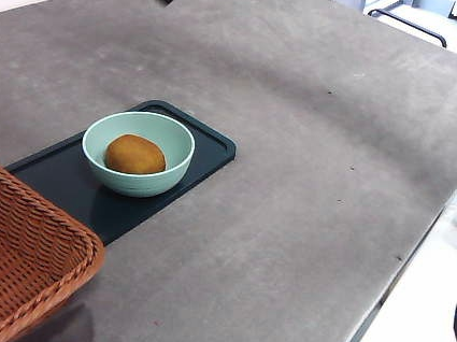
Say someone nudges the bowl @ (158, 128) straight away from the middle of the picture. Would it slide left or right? left
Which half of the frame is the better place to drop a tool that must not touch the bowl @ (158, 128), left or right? right
